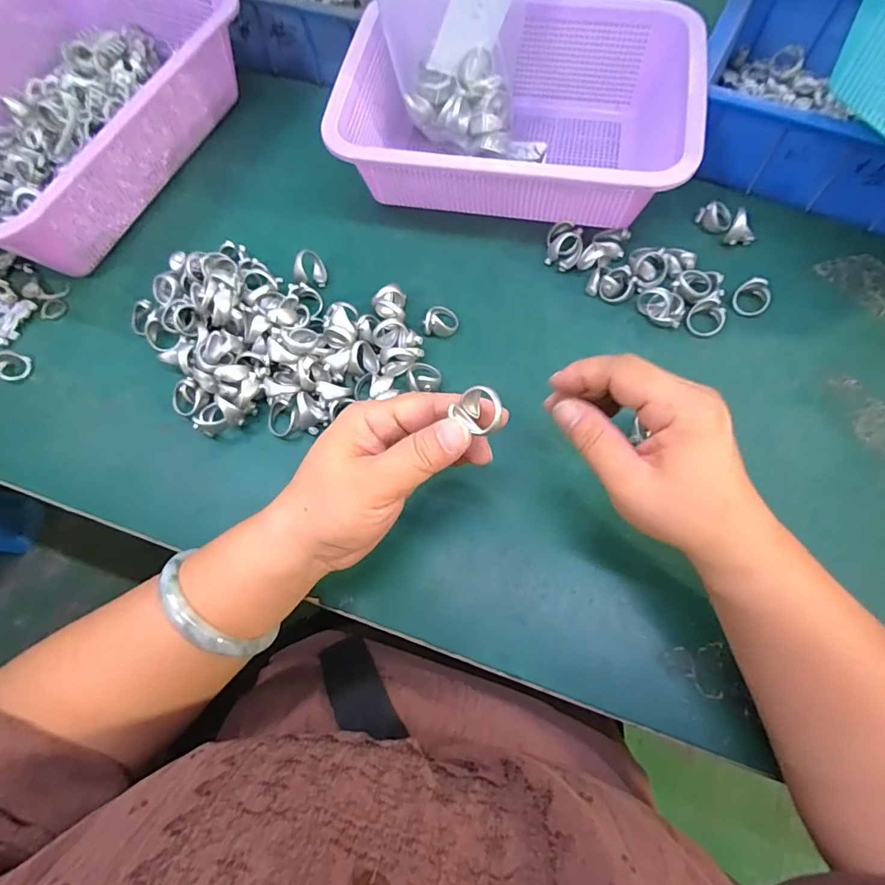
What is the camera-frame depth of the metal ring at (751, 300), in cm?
34.9
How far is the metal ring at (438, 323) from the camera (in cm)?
36.1
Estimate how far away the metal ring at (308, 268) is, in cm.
38.1
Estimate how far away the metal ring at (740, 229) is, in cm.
36.8
